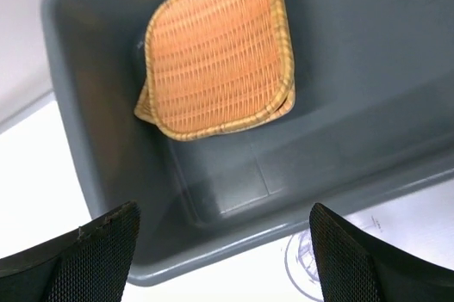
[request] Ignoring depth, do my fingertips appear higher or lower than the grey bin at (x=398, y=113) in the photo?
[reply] lower
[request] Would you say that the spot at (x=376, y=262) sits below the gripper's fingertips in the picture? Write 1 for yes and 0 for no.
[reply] 1
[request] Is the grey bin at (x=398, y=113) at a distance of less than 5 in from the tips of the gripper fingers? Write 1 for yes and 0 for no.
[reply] 0
